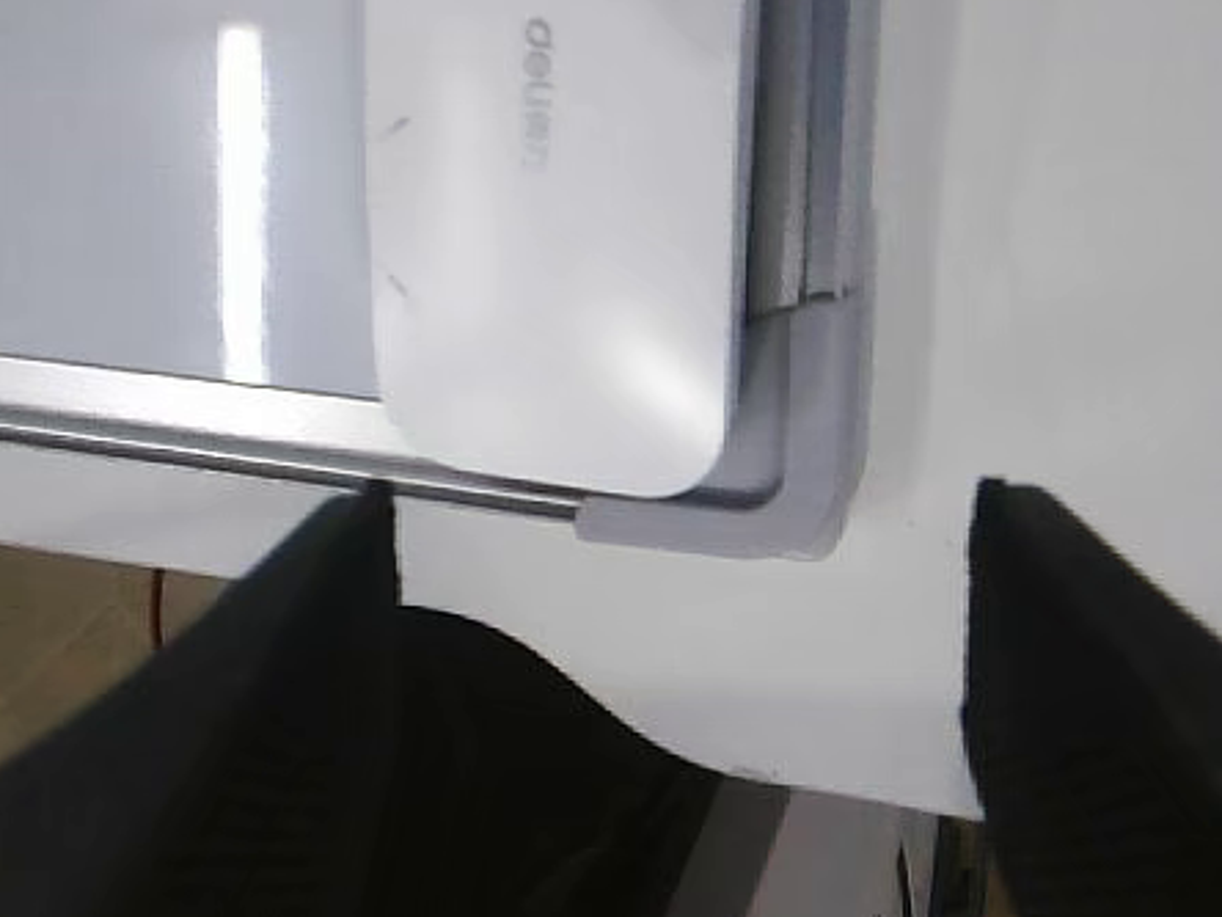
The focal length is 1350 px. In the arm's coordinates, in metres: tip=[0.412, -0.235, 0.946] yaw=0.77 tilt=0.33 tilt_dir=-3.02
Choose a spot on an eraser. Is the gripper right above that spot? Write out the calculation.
Eraser: at (557, 95)
Going straight down, the gripper lands at: (838, 295)
Gap right in the image ≈ -0.041 m
Gap up in the image ≈ 0.034 m
Image right, in the arm's axes = (cos(yaw), sin(yaw)) = (cos(0.77), sin(0.77)) = (0.718, 0.696)
Image up, in the arm's axes = (-sin(yaw), cos(yaw)) = (-0.696, 0.718)
Move = gap right × image right + gap up × image up = -0.041 × (0.718, 0.696) + 0.034 × (-0.696, 0.718) = (-0.053, -0.004) m
New position = tip + move = (0.412, -0.235) + (-0.053, -0.004) = (0.359, -0.239) m
Distance to move = √((-0.053)² + (-0.004)²) = 0.053 m
Lined up (within 0.02 m)? 0.053 ≥ 0.02, so no
